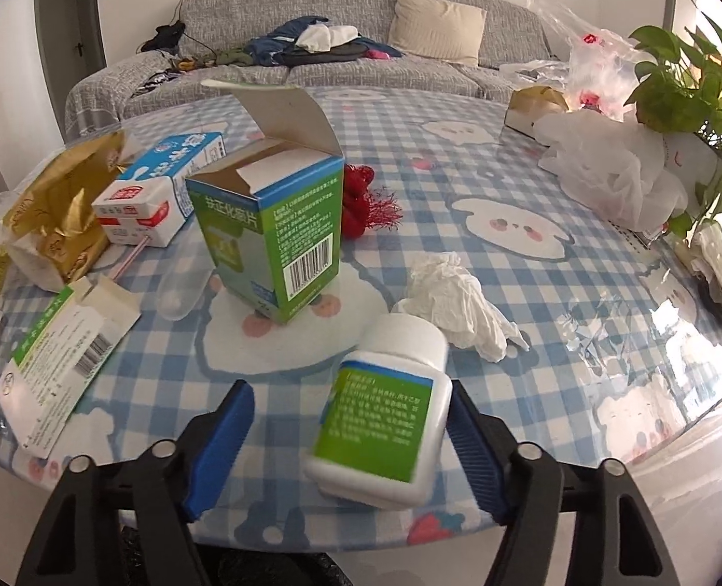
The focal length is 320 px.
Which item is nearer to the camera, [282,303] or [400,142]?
[282,303]

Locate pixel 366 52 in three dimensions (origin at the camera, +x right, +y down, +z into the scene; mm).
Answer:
(29, -941, 989)

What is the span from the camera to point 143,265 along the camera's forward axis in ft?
0.609

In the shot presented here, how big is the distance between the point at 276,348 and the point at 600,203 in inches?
13.54

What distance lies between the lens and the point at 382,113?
1.260ft

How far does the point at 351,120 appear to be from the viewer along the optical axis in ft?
1.178

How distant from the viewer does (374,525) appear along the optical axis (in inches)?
4.01

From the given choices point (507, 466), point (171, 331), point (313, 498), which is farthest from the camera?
point (171, 331)

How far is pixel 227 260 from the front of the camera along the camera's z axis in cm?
14.4

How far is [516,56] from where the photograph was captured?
1197 mm

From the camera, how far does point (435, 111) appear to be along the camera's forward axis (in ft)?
1.356

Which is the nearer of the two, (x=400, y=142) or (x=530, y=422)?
(x=530, y=422)

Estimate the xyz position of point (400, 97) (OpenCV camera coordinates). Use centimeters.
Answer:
(6.6, -32.2, 45.2)

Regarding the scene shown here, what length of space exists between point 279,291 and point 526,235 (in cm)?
19.3

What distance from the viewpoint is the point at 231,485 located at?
108 millimetres

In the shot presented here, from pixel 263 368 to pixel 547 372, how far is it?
14.9 centimetres

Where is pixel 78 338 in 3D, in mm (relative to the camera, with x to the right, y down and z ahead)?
(-150, 22, 119)

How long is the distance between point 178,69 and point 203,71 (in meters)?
0.234

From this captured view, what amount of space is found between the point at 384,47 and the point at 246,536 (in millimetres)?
1495

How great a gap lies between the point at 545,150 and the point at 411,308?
1.282 feet

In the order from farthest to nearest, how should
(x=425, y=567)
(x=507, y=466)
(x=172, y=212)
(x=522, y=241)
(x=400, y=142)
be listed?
(x=425, y=567) > (x=400, y=142) > (x=522, y=241) > (x=172, y=212) > (x=507, y=466)

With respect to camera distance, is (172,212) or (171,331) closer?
(171,331)

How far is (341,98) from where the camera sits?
429 mm
